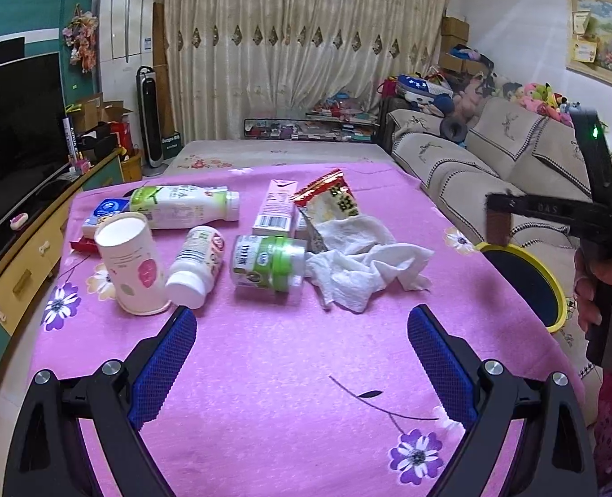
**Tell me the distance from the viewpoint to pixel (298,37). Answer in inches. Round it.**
I'd say 81 in.

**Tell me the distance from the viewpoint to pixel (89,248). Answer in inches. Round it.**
I'd say 11 in.

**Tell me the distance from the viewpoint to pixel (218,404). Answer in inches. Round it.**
I'd say 7 in.

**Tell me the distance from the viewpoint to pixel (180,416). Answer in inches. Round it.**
I'd say 7 in.

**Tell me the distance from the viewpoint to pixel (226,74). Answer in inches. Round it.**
I'd say 87 in.

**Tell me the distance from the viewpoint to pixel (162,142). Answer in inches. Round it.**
I'd say 87 in.

